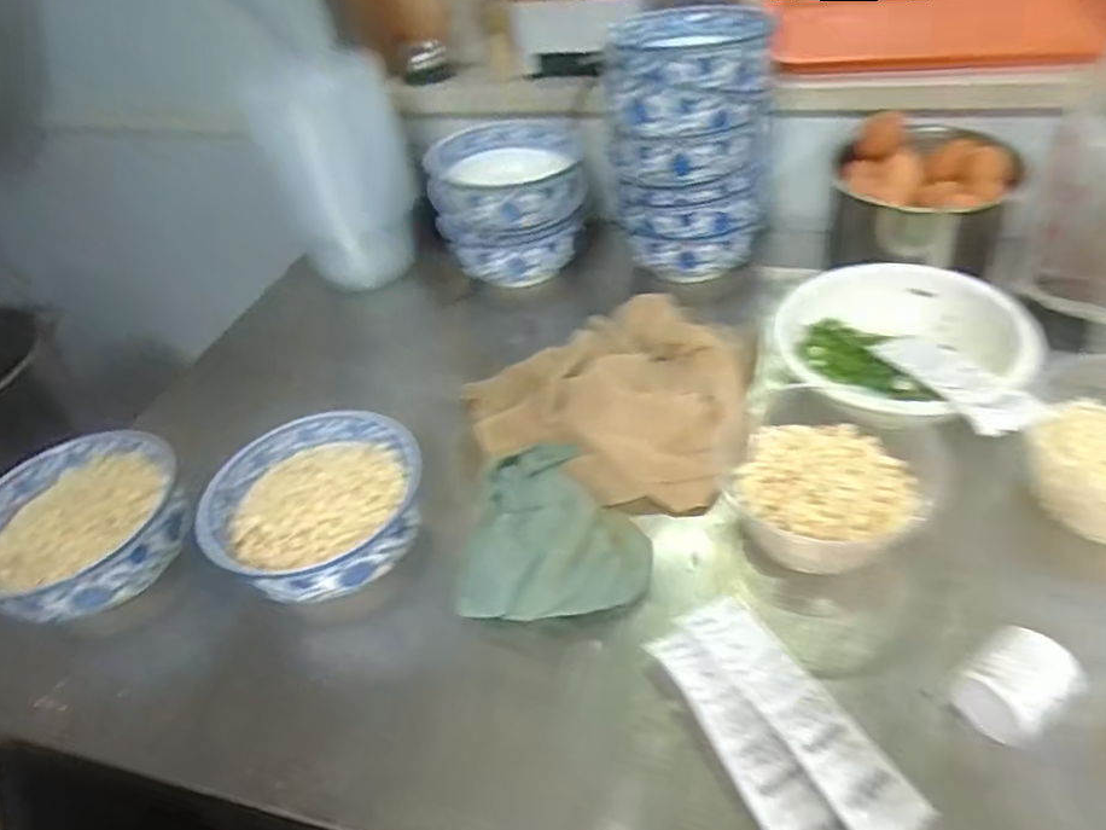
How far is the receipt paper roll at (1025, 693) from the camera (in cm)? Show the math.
Edge pixels: (1056, 640), (973, 728)
Physical size ≈ 7.6 cm
Size in pixels = √((1056 - 973)² + (728 - 640)²) = 121 px
Focal length ≈ 730 px
Depth = focal length × physical size / size in pixels = 730 × 7.6 / 121 = 45.9 cm
